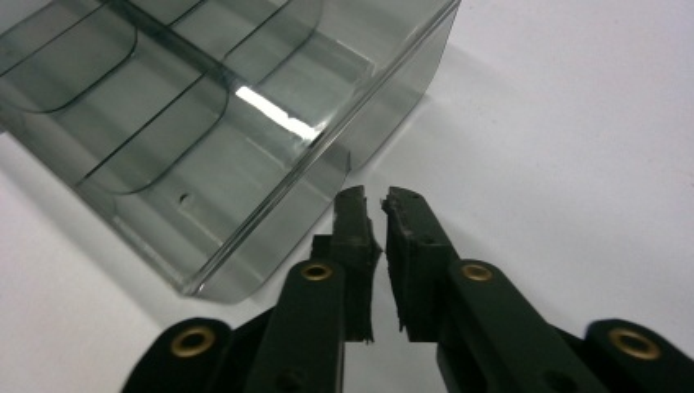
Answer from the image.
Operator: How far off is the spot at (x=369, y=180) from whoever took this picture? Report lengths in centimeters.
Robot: 14.1 centimeters
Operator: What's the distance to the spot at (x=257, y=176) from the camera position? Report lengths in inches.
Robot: 5.5 inches
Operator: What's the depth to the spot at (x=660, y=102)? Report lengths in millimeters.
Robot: 155 millimeters
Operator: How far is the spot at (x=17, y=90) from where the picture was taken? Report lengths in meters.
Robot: 0.155 meters
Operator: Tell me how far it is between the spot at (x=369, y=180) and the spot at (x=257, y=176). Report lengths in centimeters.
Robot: 4.4 centimeters
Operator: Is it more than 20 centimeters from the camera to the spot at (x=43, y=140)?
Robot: No
